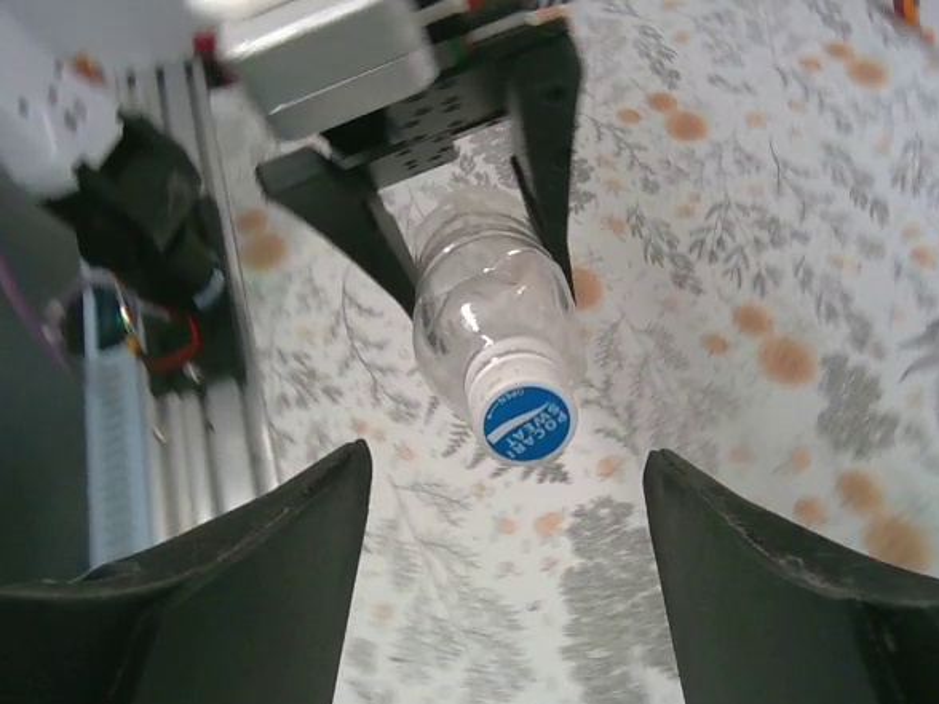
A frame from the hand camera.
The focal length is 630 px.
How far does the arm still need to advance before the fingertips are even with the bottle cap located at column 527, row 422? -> about 0.023 m
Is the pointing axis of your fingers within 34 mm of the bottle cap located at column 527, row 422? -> yep
